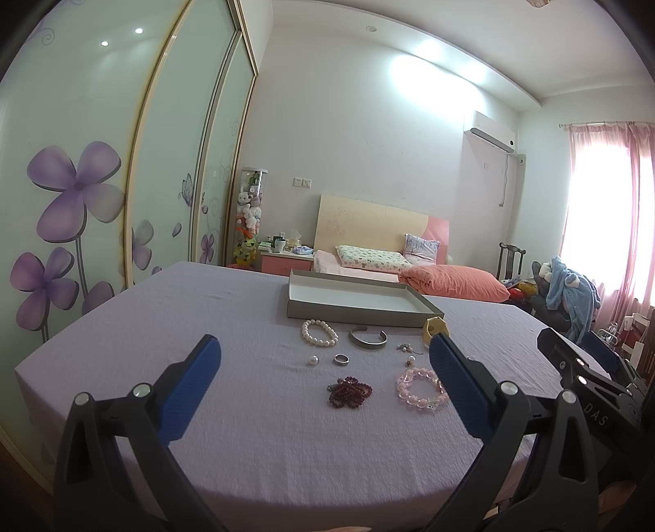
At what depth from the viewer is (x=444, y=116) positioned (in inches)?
92.44

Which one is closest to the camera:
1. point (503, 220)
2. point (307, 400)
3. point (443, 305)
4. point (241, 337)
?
point (307, 400)

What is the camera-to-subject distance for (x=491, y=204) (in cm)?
269.3

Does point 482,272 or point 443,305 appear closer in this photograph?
point 443,305

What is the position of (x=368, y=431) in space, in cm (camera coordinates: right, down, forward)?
(4.3, 17.0, 21.7)

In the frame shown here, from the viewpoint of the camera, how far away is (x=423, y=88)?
7.340 feet

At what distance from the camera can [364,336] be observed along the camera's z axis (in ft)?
1.399

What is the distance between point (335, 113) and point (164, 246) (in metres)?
2.065

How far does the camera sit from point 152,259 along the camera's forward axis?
3.407ft

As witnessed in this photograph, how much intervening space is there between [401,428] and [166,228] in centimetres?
139.1

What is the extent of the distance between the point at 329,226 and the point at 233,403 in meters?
2.289

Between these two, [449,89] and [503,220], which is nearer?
[449,89]

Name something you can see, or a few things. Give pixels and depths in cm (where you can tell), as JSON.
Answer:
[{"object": "pink bead bracelet", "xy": [420, 388]}, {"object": "ring", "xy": [340, 359]}, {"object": "dark red bead bracelet", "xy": [349, 391]}, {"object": "pearl bracelet", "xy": [319, 333]}, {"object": "lilac-covered table", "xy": [163, 327], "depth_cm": 32.2}, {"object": "empty grey tray", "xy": [353, 300]}]

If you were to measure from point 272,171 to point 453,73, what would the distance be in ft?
8.726

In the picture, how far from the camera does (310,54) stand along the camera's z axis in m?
2.019

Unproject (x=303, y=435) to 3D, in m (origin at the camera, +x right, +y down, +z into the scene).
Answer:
(-0.022, 0.162, 0.203)

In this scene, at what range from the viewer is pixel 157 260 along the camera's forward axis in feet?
3.610

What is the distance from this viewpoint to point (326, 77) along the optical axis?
83.38 inches
